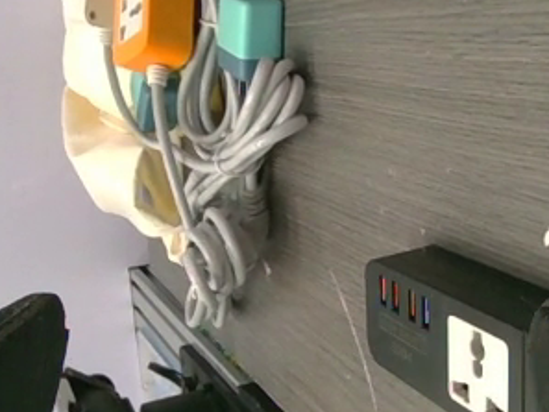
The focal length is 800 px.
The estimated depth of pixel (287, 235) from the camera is 19.6 in.
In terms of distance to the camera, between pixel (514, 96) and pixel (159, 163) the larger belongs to pixel (159, 163).
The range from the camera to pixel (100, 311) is 36.7 in.
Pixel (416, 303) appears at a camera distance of 12.2 in.
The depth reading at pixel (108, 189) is 27.2 in.
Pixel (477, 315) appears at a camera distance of 10.8 in.
